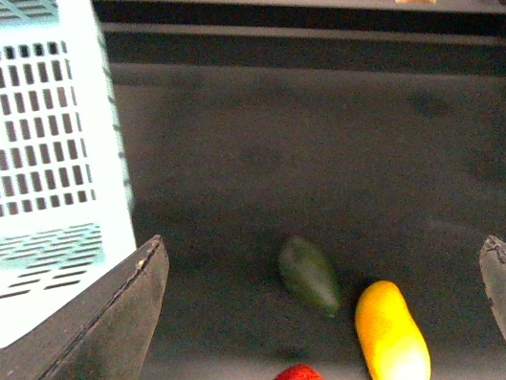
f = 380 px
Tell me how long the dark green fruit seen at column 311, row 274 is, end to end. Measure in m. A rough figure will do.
0.08 m
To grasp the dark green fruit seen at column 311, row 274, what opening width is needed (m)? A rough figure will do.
0.05 m
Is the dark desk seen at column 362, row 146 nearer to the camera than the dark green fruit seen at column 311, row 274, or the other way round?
The dark green fruit
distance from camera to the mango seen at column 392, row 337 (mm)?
376 mm
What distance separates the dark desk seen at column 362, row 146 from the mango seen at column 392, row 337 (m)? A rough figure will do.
0.28 m
